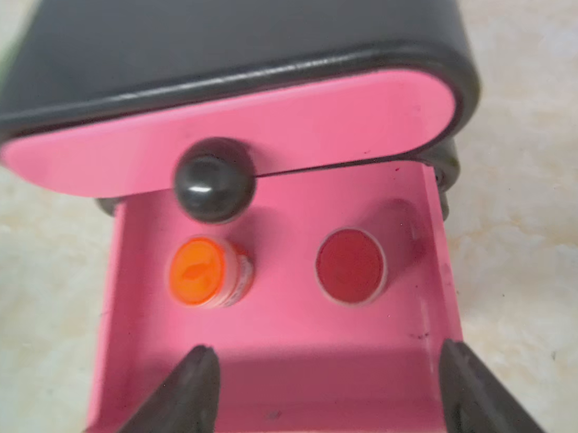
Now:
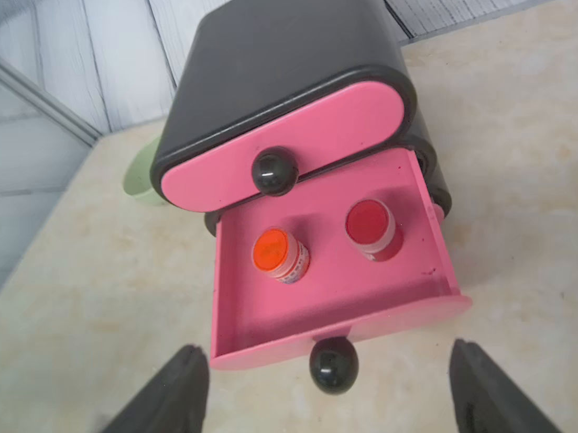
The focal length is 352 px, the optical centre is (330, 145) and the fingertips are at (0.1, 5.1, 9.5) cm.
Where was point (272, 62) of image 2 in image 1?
out of view
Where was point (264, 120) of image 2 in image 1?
[208, 96]
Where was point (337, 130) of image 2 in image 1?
[333, 130]
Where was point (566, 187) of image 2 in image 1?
out of view
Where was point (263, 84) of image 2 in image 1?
[211, 21]
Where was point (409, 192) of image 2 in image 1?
[417, 221]
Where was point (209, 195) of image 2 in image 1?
[97, 180]
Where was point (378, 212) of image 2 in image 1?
[368, 259]
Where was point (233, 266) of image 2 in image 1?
[137, 275]
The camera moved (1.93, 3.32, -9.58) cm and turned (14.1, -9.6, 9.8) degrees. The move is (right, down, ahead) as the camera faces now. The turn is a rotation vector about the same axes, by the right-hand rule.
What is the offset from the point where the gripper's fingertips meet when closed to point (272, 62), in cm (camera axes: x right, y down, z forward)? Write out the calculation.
Same point in image 1: out of view, so can't triangulate
Depth by eye ≈ 23.2 cm
Right of the camera ≈ -3.8 cm
Down from the camera ≈ -5.1 cm
From the fingertips = (right, down, depth) − fingertips = (-3.8, -5.1, 23.2) − (0.1, 5.1, 9.5) = (-3.9, -10.2, 13.7) cm
Would closing now pinch that exact spot? no
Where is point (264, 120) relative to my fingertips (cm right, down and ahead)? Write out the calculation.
Same point in image 1: (208, 96)
Lens distortion: small
Corrected for the turn = (208, 96) rotated by (-14.1, 9.6, -9.8) degrees = (272, 199)
Shift in y = 199 − 120 = 79 px
Pixels from centre = 199 − 145 = 54 px
Depth = (focal length × move down − pixels from centre × move ahead) / shift = (352 × 3.32 − 54 × (-9.58)) / 79 = (1168.64 − (-517.32)) / 79 = 1685.96 / 79 = 21.3 cm
Right of the camera = (x − centre x) × depth / focal length = (264 − 330) × 21.3 / 352 = -4.0 cm
Down from the camera = (y − centre y) × depth / focal length = (120 − 145) × 21.3 / 352 = -1.5 cm
From the fingertips = (right, down, depth) − fingertips = (-4.0, -1.5, 21.3) − (0.1, 5.1, 9.5) = (-4.1, -6.6, 11.8) cm
Would closing now pinch that exact spot? no
